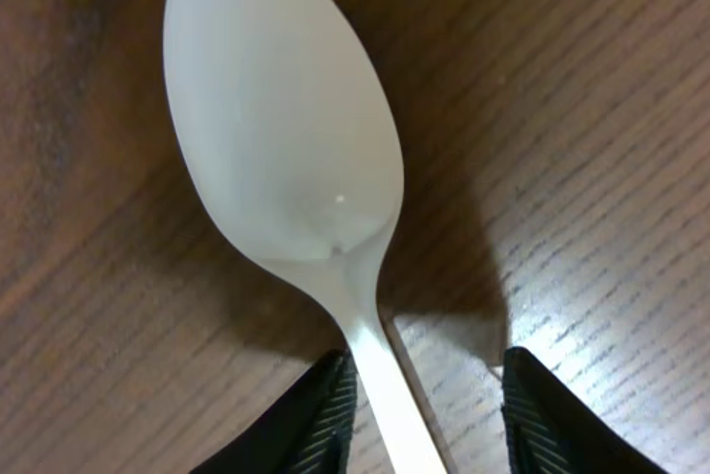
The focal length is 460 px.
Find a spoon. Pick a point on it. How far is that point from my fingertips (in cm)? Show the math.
Where the fingertips would meet: at (420, 385), depth ≈ 9.5 cm
Spoon: at (281, 111), depth ≈ 7.8 cm
Forward = object depth - fingertip depth = 7.8 - 9.5 = -1.7 cm
Right of the fingertips ≈ -2.4 cm
Down from the fingertips ≈ -5.3 cm
Distance = √(forward² + right² + down²) = √((-1.7)² + (-2.4)² + (-5.3)²) = 6.1 cm
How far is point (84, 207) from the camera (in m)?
0.086
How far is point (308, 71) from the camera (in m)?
0.077
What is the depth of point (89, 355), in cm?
9.6
